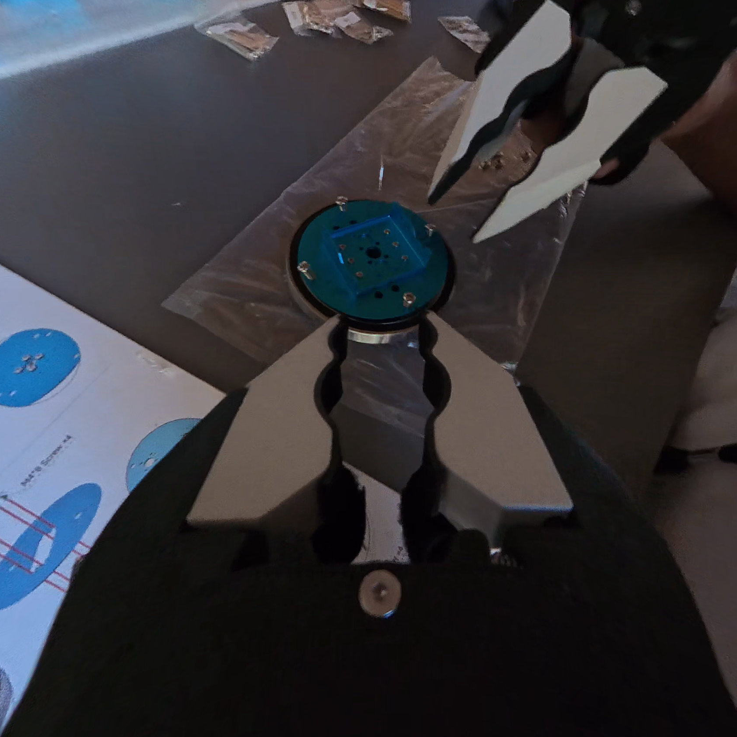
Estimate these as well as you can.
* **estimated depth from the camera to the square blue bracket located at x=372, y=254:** 19 cm
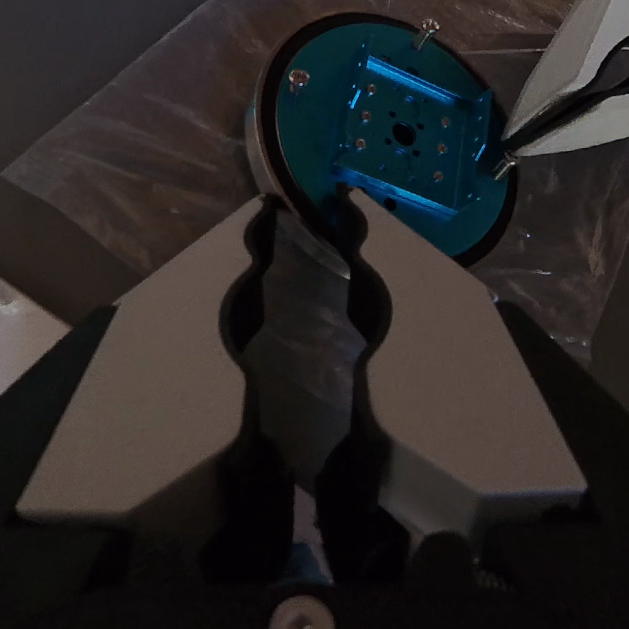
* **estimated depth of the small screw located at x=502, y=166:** 17 cm
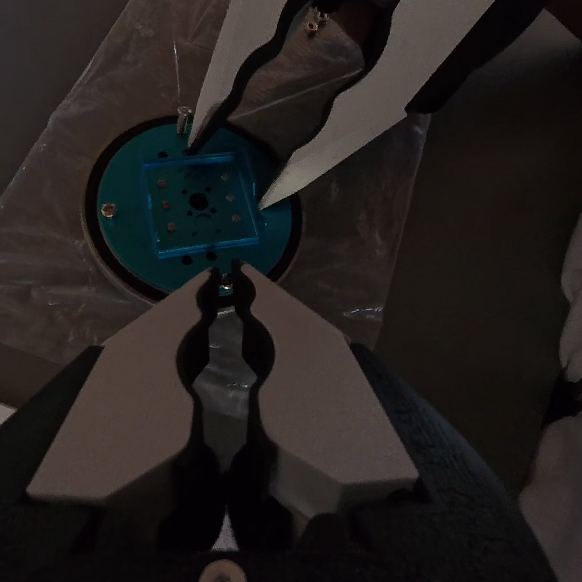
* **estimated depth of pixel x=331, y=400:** 8 cm
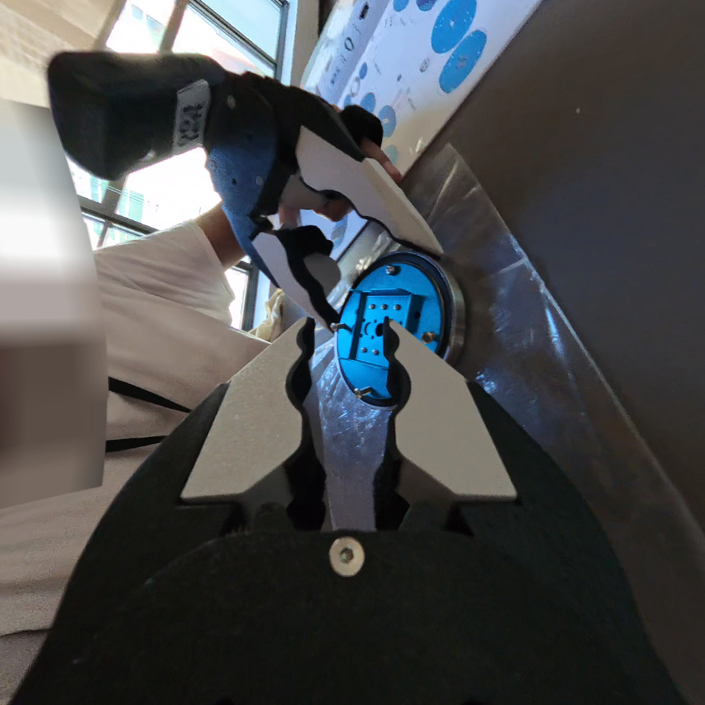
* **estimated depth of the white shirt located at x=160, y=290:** 39 cm
